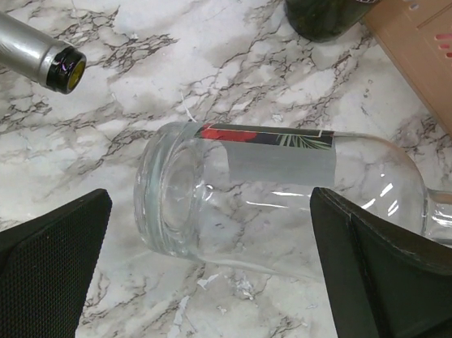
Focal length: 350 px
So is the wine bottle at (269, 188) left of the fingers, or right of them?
right
